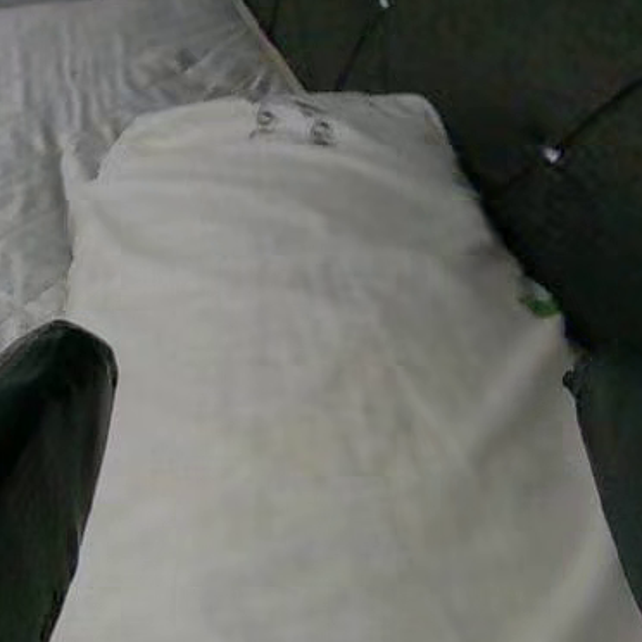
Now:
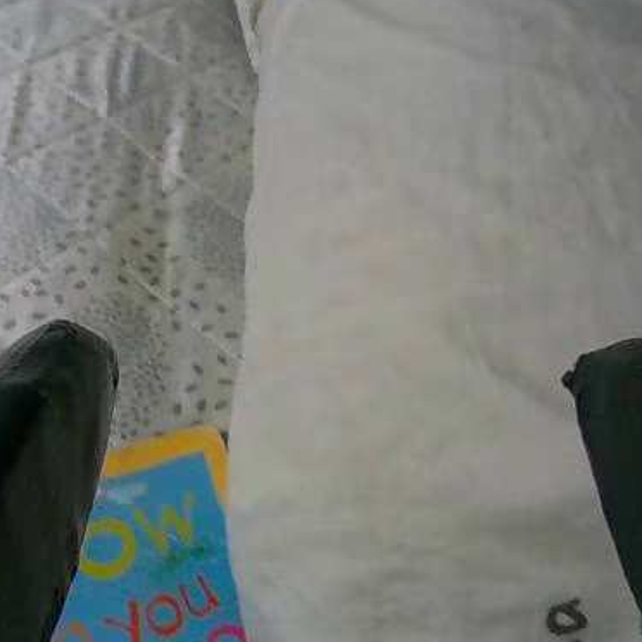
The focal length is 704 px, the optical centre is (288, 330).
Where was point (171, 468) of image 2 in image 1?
out of view
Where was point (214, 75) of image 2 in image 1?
[49, 298]
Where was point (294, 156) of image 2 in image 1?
hidden
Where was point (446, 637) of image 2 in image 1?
out of view
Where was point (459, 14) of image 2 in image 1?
[221, 237]
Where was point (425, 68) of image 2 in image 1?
[187, 302]
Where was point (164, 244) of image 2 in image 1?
out of view
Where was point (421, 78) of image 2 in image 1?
[183, 315]
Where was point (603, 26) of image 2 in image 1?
[355, 224]
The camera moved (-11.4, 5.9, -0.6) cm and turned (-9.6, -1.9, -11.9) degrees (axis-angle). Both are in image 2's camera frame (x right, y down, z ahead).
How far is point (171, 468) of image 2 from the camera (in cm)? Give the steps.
In image 1: out of view, so can't triangulate
Depth by eye ≈ 41.9 cm
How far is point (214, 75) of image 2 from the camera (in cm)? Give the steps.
In image 1: (49, 298)
Lens distortion: small
Corrected for the turn = (49, 298) rotated by (9.6, 1.9, 11.9) degrees = (93, 132)
Shift in x = 93 − 214 = -121 px
Pixels from centre = 93 − 288 = -195 px
Depth = (focal length × move right − pixels from centre × move ahead) ÷ shift = (704 × (-11.4) − (-195) × (-0.6)) ÷ (-121) = (-8025.6 − 117) ÷ (-121) = -8142.6 ÷ (-121) = 67.3 cm
